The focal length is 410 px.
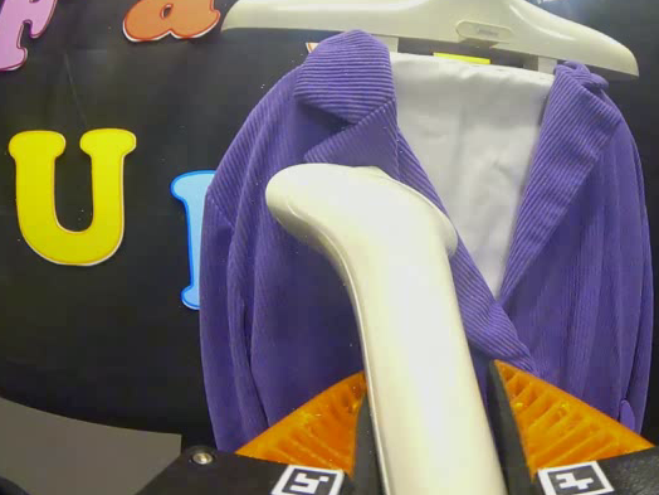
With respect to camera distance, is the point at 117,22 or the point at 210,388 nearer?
the point at 210,388

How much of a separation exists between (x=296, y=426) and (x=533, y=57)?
0.336 meters

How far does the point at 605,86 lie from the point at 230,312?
35.1 centimetres

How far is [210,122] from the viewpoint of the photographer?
0.817 m

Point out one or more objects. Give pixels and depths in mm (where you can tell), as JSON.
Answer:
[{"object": "purple corduroy jacket", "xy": [580, 251], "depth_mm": 272}, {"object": "pale plastic hanger", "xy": [442, 5]}, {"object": "garment steamer", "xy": [410, 352], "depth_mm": 113}]

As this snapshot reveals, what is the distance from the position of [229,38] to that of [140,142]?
0.601m

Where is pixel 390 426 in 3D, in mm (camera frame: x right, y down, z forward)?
(13, 57, 104)

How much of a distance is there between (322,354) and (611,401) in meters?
0.277

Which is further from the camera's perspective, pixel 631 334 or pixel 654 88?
pixel 654 88

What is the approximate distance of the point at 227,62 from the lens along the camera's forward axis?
31.58 inches

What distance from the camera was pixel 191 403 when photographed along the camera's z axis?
2.898 feet

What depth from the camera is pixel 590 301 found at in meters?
0.273

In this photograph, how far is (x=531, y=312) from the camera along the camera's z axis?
0.275 meters

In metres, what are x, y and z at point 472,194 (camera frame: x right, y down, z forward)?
(0.099, -0.042, 0.274)

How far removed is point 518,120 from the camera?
0.270 m

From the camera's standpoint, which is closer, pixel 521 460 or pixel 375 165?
pixel 521 460

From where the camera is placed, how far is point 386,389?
0.111m

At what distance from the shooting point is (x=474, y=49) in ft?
0.883
